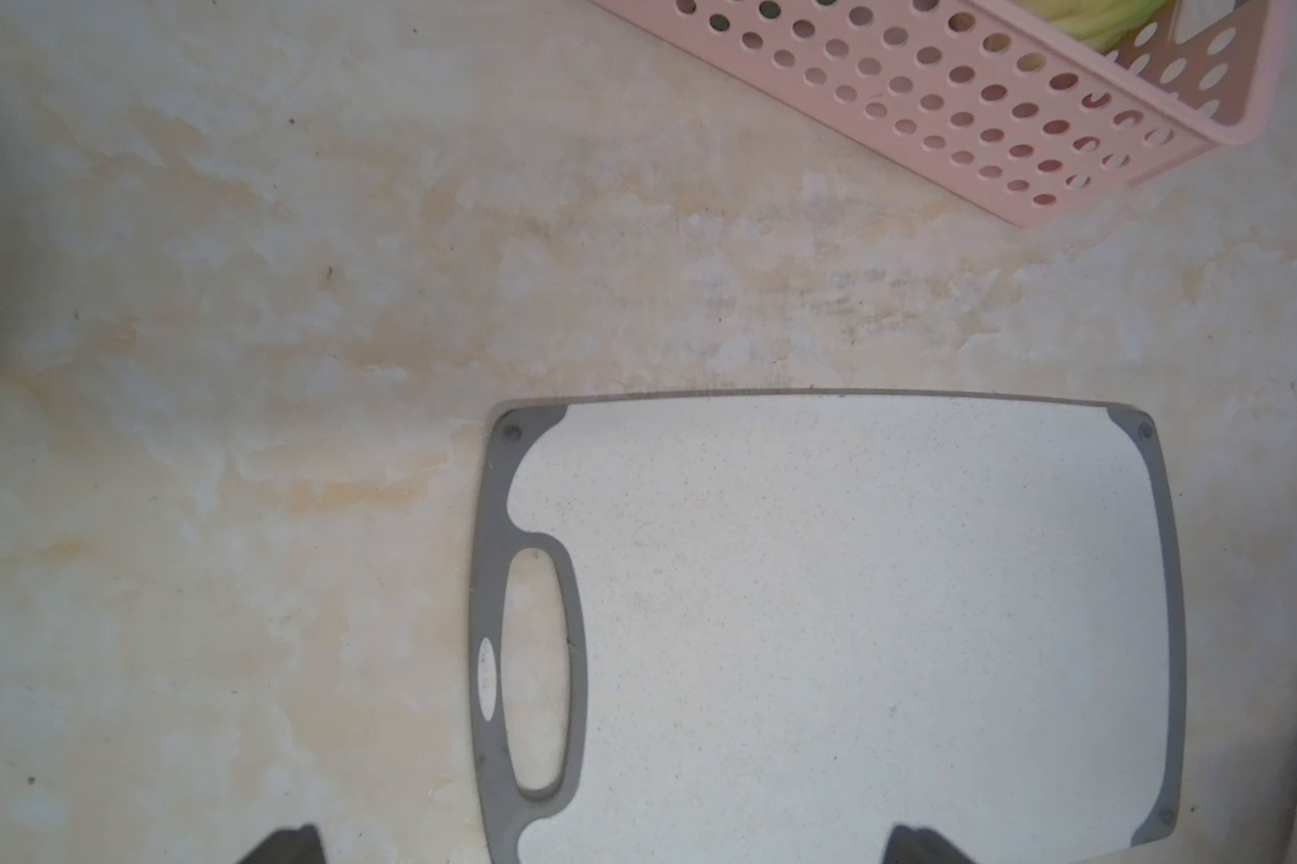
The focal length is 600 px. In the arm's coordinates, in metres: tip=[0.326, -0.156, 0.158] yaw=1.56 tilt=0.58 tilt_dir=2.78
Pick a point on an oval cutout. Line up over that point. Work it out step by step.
Oval cutout: pixel (531, 643)
Where the gripper would land: (497, 654)
Gap right in the image ≈ 0.014 m
Gap up in the image ≈ 0.003 m
Image right, in the arm's axes = (cos(yaw), sin(yaw)) = (cos(1.56), sin(1.56)) = (0.011, 1.000)
Image up, in the arm's axes = (-sin(yaw), cos(yaw)) = (-1.000, 0.011)
Move = gap right × image right + gap up × image up = 0.014 × (0.011, 1.000) + 0.003 × (-1.000, 0.011) = (-0.003, 0.014) m
New position = tip + move = (0.326, -0.156) + (-0.003, 0.014) = (0.323, -0.142) m
Length of the move = √((-0.003)² + 0.014²) = 0.014 m
Lined up to begin with (within 0.02 m)? 0.014 < 0.02, so yes
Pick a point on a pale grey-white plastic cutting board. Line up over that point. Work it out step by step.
Pale grey-white plastic cutting board: pixel (872, 587)
Where the gripper would land: (497, 654)
Gap right in the image ≈ 0.164 m
Gap up in the image ≈ 0.021 m
Image right, in the arm's axes = (cos(yaw), sin(yaw)) = (cos(1.56), sin(1.56)) = (0.011, 1.000)
Image up, in the arm's axes = (-sin(yaw), cos(yaw)) = (-1.000, 0.011)
Move = gap right × image right + gap up × image up = 0.164 × (0.011, 1.000) + 0.021 × (-1.000, 0.011) = (-0.019, 0.164) m
New position = tip + move = (0.326, -0.156) + (-0.019, 0.164) = (0.307, 0.008) m
Length of the move = √((-0.019)² + 0.164²) = 0.165 m
Lined up to begin with (within 0.02 m)? 0.165 ≥ 0.02, so no
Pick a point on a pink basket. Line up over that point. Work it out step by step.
Pink basket: pixel (854, 27)
Where the gripper would land: (497, 654)
Gap right in the image ≈ 0.122 m
Gap up in the image ≈ 0.213 m
Image right, in the arm's axes = (cos(yaw), sin(yaw)) = (cos(1.56), sin(1.56)) = (0.011, 1.000)
Image up, in the arm's axes = (-sin(yaw), cos(yaw)) = (-1.000, 0.011)
Move = gap right × image right + gap up × image up = 0.122 × (0.011, 1.000) + 0.213 × (-1.000, 0.011) = (-0.212, 0.124) m
New position = tip + move = (0.326, -0.156) + (-0.212, 0.124) = (0.114, -0.032) m
Length of the move = √((-0.212)² + 0.124²) = 0.246 m
Lined up to begin with (within 0.02 m)? 0.246 ≥ 0.02, so no
